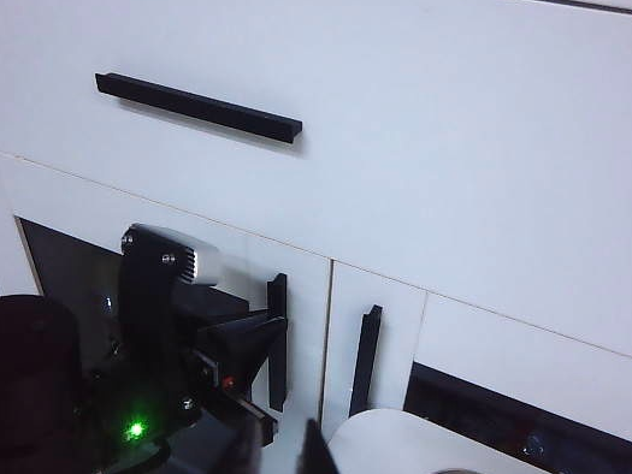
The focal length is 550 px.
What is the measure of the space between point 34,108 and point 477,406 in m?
0.41

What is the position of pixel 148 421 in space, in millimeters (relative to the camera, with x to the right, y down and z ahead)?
(-97, 107, 325)

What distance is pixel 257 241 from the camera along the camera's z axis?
1.372 ft

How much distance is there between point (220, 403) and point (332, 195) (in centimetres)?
15.0

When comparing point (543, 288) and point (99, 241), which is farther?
point (99, 241)

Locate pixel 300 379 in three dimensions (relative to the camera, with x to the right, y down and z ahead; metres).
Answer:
(-0.014, 0.125, 0.485)

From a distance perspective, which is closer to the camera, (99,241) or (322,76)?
(322,76)

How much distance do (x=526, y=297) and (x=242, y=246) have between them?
20.9cm

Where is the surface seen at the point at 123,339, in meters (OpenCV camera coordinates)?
(-0.122, 0.065, 0.354)

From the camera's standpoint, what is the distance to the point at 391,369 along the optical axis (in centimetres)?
43.4

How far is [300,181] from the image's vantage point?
368 millimetres

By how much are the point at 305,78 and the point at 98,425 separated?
22.6 centimetres

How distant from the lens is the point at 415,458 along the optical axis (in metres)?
0.40

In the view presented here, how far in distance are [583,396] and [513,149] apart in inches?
7.49

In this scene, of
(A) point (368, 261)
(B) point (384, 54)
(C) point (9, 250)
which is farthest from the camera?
(C) point (9, 250)

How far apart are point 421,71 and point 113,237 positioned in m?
0.32

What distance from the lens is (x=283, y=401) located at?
491 millimetres

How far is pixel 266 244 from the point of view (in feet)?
1.36

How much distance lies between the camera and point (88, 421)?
300mm

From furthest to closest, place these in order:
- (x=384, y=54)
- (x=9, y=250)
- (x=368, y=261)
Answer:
(x=9, y=250) → (x=368, y=261) → (x=384, y=54)

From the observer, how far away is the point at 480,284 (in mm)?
358

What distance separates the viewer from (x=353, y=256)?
38.8 cm

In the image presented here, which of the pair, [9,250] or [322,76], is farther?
[9,250]
